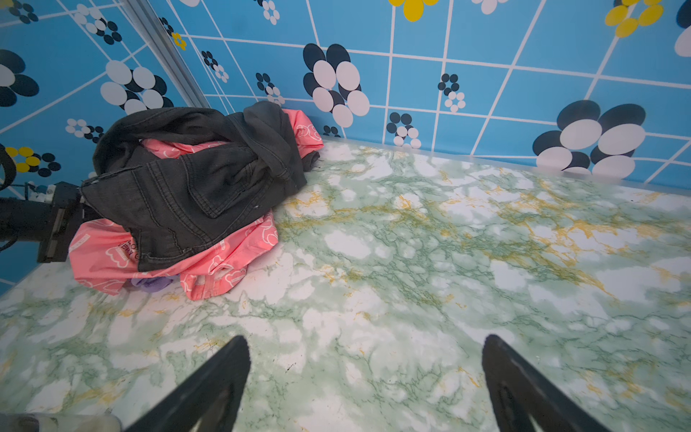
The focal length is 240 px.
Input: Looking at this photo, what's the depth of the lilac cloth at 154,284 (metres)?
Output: 0.382 metres
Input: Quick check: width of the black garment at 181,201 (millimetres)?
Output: 332 millimetres
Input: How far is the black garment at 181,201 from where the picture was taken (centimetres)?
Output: 34.3 centimetres
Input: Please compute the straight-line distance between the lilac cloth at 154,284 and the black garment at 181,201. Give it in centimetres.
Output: 14.7 centimetres
